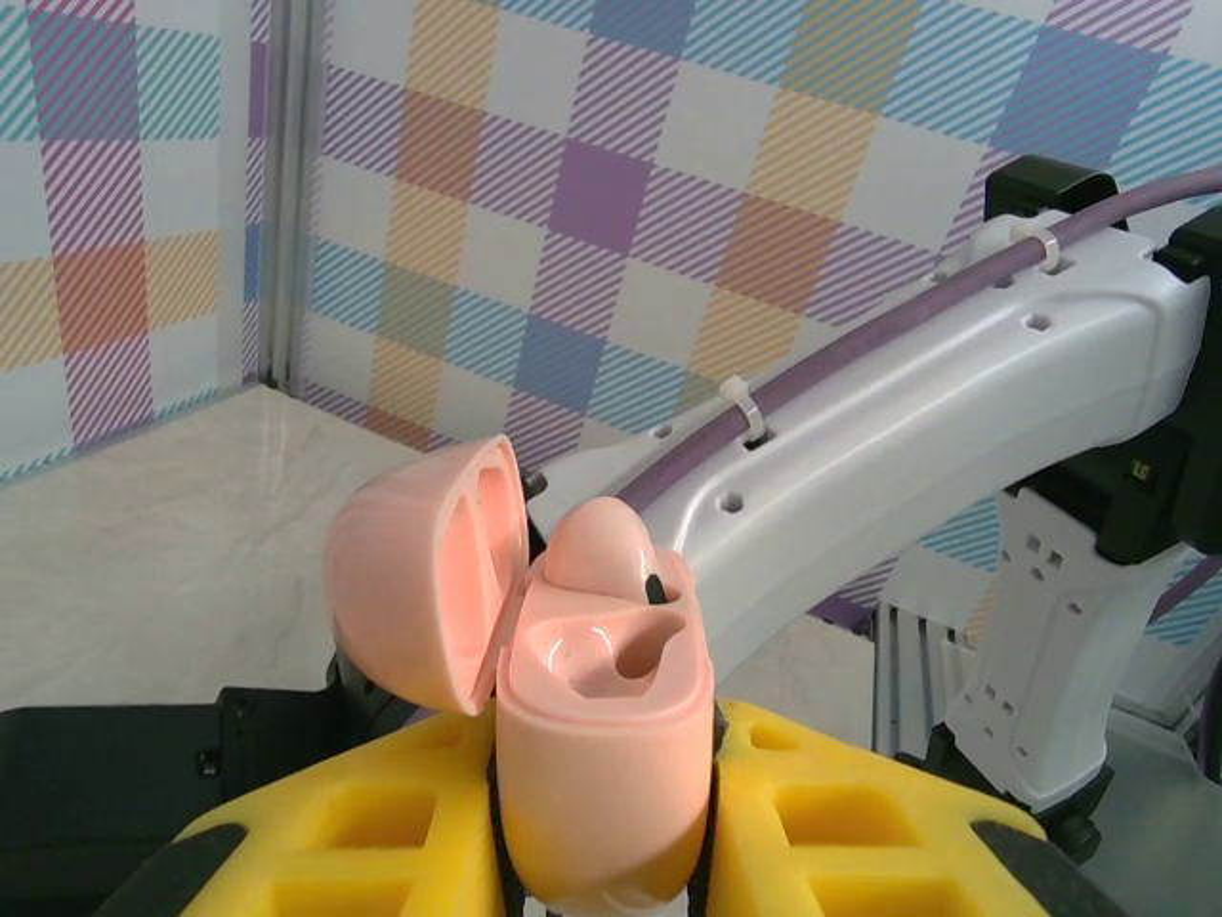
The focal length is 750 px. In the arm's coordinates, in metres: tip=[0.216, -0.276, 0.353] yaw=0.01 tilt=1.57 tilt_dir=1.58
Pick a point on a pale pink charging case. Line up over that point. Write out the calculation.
Pale pink charging case: at (602, 736)
Going straight down, the gripper lands at: (606, 744)
Error right in the image ~ -0.006 m
Error up in the image ~ -0.024 m
Image right, in the arm's axes = (cos(yaw), sin(yaw)) = (cos(0.01), sin(0.01)) = (1.000, 0.010)
Image up, in the arm's axes = (-sin(yaw), cos(yaw)) = (-0.010, 1.000)
Move = error right * image right + error up * image up = -0.006 * (1.000, 0.010) + (-0.024) * (-0.010, 1.000) = (-0.006, -0.024) m
Target = tip + move = (0.216, -0.276) + (-0.006, -0.024) = (0.210, -0.300) m
Distance to move = sqrt((-0.006)**2 + (-0.024)**2) = 0.025 m
Lined up before moving (within 0.02 m)? 0.025 >= 0.02, so no
